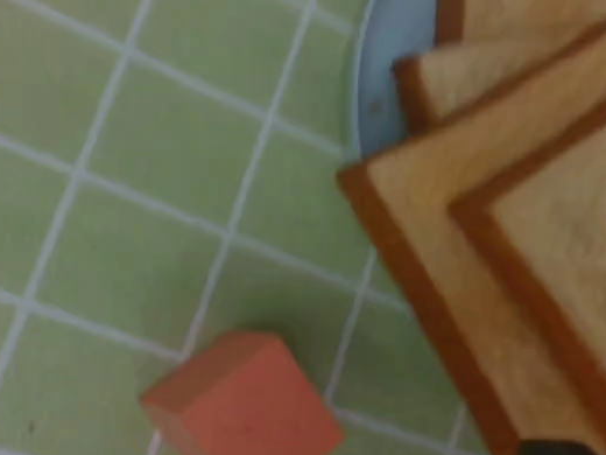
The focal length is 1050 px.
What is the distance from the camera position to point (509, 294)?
0.955 ft

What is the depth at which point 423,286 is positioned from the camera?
0.934 feet

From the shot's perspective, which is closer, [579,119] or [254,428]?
[254,428]

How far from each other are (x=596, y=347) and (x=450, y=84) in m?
0.087

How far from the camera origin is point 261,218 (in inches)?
12.45

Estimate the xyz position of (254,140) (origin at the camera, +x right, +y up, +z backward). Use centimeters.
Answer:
(-1.5, 2.6, -31.8)

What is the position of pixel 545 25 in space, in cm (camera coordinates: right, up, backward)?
(7.8, 6.5, -34.2)

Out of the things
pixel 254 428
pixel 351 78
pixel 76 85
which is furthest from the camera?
pixel 351 78

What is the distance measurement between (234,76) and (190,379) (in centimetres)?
9.4

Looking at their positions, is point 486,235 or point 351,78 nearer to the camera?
point 486,235

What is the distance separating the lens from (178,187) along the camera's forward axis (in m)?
0.304

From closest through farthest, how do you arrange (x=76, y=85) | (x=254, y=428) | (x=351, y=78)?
(x=254, y=428)
(x=76, y=85)
(x=351, y=78)

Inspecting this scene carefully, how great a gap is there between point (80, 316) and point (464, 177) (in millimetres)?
112

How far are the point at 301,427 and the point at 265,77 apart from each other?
10.9cm

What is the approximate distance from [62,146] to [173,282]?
0.162 feet

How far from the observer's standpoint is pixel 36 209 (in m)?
0.284

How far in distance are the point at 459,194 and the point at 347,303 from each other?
0.059 metres

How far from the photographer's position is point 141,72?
0.994 feet

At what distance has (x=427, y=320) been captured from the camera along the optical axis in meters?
0.293

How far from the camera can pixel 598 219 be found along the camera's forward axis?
28.7cm

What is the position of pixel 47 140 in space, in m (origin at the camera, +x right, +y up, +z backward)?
(-0.070, 0.024, -0.288)

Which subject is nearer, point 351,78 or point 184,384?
point 184,384

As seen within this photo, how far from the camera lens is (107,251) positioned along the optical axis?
0.293 meters
